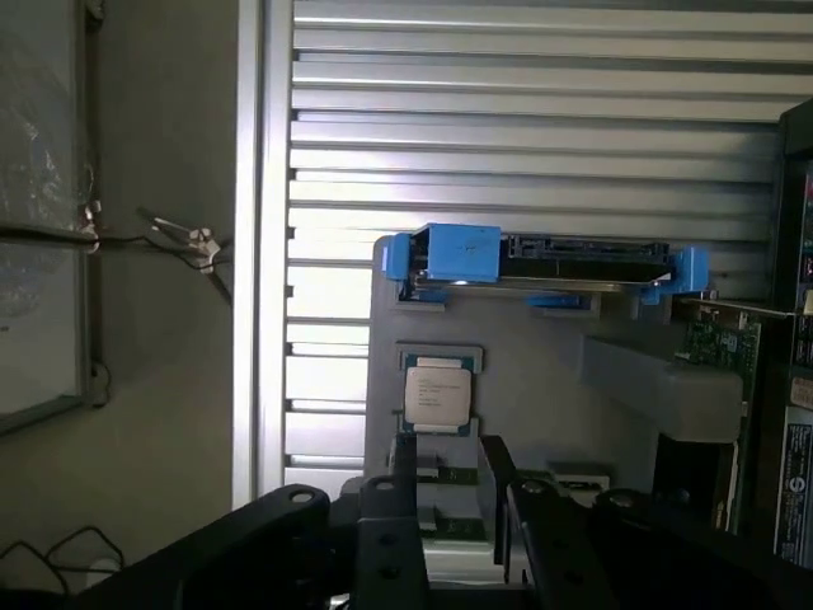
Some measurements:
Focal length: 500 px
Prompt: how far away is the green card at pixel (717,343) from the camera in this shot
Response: approx. 28.4 cm

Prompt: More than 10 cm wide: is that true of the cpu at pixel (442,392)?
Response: no

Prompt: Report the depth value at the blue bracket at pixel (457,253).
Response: approx. 18.2 cm

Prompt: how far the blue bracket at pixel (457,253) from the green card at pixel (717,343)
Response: approx. 19.4 cm

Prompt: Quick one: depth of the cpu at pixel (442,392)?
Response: approx. 32.6 cm

